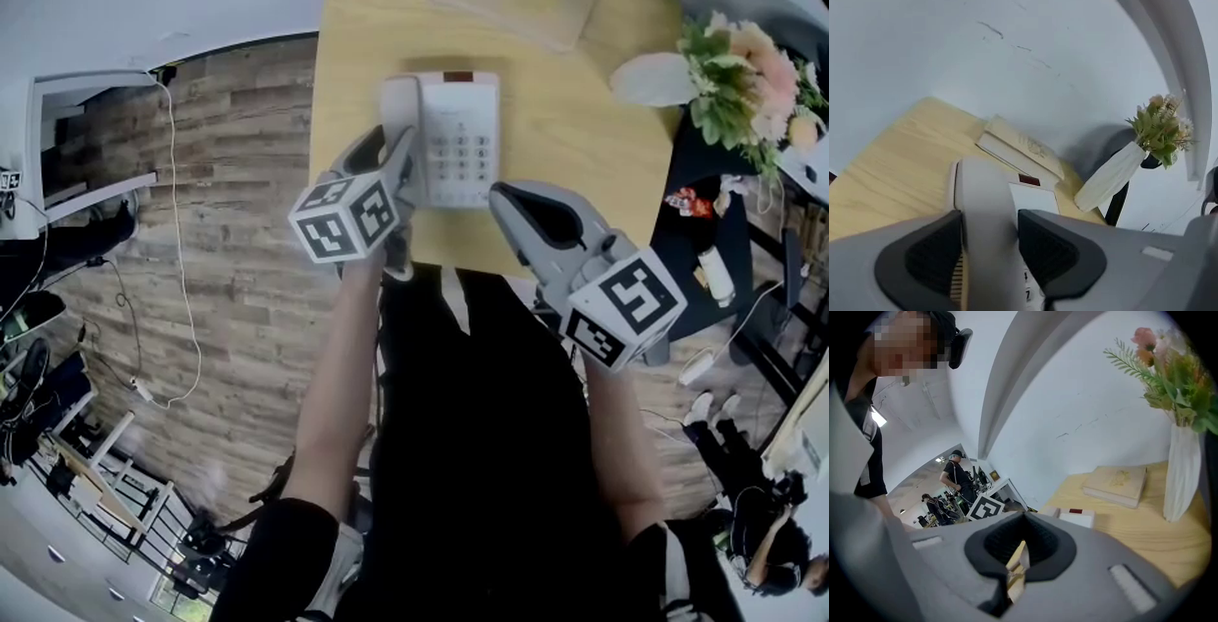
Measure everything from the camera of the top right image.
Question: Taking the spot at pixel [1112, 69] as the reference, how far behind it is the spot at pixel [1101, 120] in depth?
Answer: 11.6 centimetres

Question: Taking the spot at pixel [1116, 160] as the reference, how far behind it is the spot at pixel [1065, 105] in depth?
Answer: 15.1 centimetres

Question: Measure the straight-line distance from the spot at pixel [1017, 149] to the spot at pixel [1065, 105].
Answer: 29.4 centimetres

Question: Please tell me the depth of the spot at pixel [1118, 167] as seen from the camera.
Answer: 35.3 centimetres

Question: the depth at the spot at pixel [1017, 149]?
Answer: 33.8 centimetres

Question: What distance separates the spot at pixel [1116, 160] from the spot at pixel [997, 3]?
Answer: 52.0 centimetres

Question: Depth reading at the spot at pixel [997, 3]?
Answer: 28.2 centimetres

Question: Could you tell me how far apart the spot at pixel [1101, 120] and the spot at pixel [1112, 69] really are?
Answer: 20.5 centimetres

